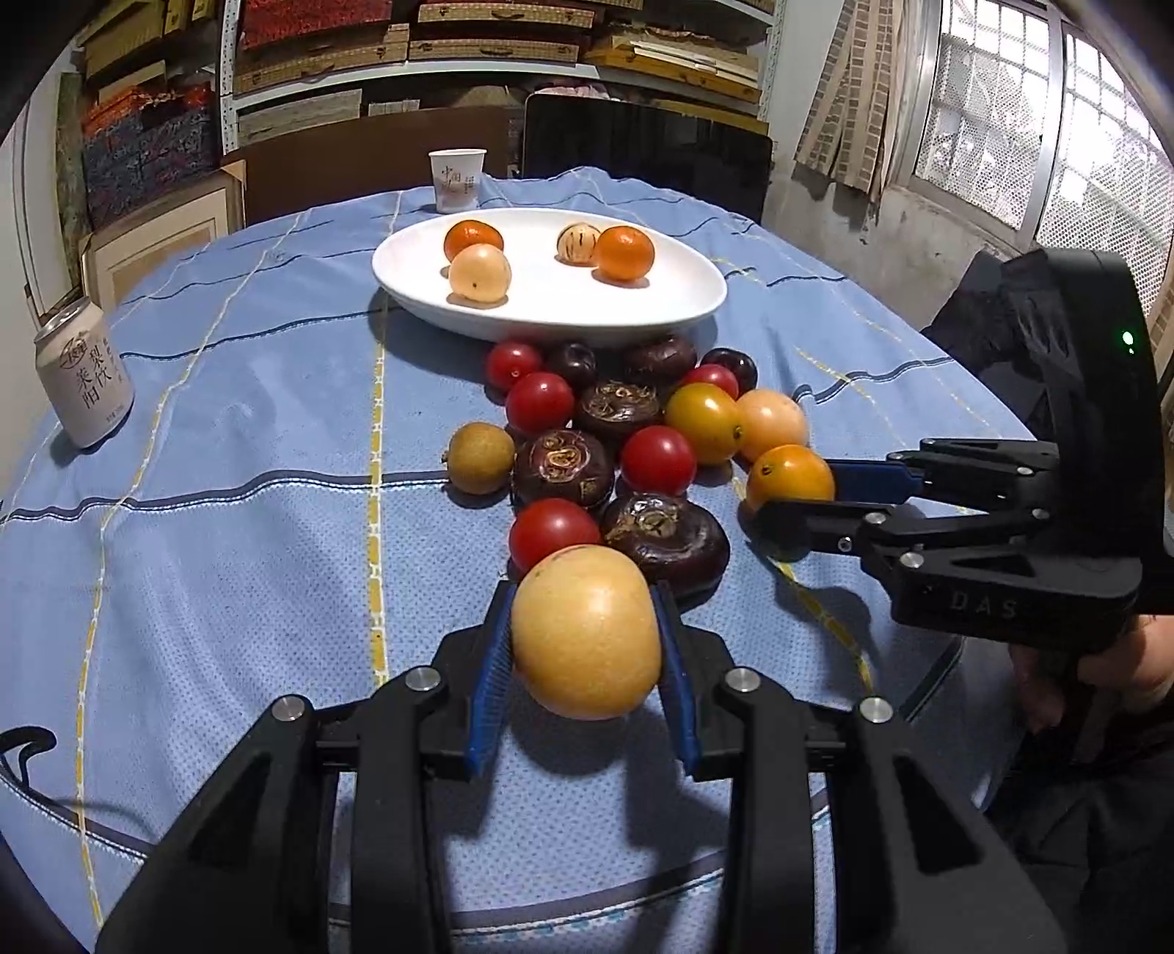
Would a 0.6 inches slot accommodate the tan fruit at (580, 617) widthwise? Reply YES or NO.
NO
